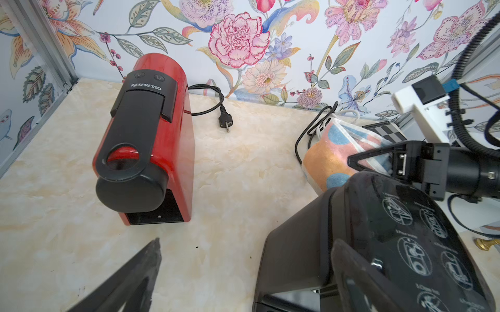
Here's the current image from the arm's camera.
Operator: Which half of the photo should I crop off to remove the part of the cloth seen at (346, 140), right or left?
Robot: Right.
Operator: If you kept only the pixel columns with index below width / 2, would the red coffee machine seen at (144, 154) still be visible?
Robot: Yes.
